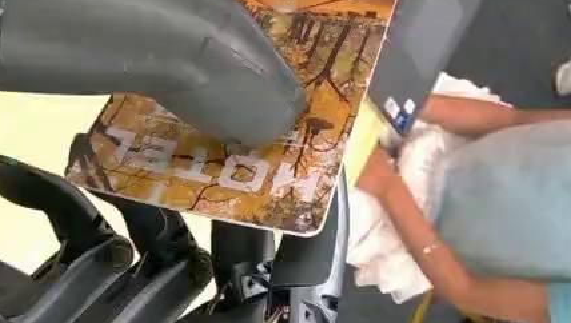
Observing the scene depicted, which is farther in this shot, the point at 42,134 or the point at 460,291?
the point at 460,291

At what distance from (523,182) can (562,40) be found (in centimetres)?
185.7

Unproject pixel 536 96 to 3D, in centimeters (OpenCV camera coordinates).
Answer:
(103.2, -26.2, 240.3)

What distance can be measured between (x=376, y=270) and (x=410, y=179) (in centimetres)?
17.8

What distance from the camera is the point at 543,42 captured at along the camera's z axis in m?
2.382

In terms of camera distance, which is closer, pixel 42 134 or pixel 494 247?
pixel 42 134

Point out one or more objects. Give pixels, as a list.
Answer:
- brown-gold card (336, 67)

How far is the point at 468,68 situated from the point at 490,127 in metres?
1.115

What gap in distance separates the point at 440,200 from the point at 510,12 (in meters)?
1.438

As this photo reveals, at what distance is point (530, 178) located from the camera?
2.889 feet

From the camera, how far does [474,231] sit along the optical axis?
0.952 metres

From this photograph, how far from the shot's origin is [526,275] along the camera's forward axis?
2.899 ft

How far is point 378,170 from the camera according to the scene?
3.220ft

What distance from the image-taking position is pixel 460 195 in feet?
3.234

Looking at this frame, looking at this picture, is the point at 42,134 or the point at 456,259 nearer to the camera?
the point at 42,134

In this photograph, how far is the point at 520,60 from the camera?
228.7 centimetres

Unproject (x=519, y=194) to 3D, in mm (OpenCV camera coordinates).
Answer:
(360, 51, 887)

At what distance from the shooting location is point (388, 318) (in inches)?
77.47
